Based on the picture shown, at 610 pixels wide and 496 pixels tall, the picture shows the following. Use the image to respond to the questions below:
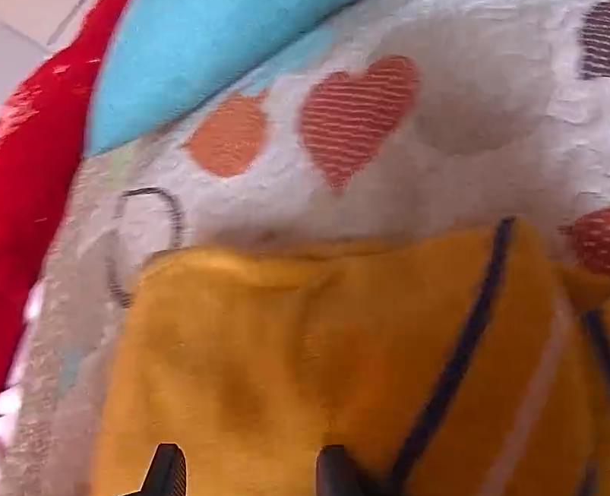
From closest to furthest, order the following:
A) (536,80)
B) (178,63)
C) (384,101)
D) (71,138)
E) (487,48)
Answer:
(536,80) < (487,48) < (384,101) < (178,63) < (71,138)

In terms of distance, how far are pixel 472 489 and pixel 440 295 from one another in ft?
0.182

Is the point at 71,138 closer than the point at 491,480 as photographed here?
No

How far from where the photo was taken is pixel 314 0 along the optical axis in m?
0.319

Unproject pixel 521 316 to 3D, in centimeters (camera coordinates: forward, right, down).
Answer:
(11.2, 5.7, 1.5)

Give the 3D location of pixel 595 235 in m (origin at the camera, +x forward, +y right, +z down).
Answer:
(0.147, 0.106, -0.009)

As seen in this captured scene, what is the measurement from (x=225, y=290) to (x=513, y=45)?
195 mm

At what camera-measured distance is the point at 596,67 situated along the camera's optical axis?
17.5 centimetres

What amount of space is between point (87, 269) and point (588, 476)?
1.460 ft

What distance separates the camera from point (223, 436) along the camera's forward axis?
139 millimetres

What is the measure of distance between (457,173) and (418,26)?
0.433ft

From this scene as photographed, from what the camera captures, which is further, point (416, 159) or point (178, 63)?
point (178, 63)

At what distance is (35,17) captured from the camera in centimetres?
176.7

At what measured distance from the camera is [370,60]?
0.283 meters

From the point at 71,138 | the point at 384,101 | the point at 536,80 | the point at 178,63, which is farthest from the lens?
the point at 71,138

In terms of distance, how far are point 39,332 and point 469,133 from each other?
18.60 inches

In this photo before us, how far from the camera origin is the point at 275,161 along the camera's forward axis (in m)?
0.302

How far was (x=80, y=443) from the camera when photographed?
1.004 feet

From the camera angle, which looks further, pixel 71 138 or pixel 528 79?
pixel 71 138

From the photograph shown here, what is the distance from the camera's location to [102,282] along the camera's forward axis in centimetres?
39.6

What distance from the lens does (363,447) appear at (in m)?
0.112

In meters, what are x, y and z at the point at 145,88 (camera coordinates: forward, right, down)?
(0.371, -0.132, -0.143)

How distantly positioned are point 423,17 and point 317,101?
3.72 inches
